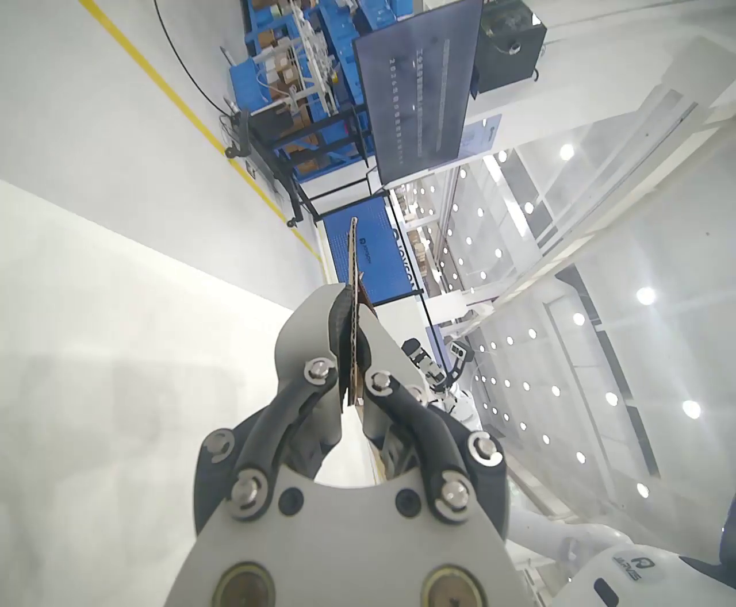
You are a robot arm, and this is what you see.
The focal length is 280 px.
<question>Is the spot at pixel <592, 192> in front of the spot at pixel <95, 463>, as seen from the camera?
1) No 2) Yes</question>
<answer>1)</answer>
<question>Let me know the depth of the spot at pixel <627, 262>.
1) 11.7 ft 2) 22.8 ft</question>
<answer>1)</answer>
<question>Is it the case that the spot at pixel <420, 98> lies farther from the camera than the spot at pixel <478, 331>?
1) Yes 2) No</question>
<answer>2)</answer>
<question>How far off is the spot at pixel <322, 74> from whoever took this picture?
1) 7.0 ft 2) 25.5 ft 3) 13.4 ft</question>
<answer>1)</answer>
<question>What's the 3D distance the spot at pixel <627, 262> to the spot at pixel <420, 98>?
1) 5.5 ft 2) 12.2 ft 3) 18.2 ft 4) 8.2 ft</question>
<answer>2)</answer>
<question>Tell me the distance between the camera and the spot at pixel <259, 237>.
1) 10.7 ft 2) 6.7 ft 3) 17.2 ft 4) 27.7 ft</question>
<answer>2)</answer>
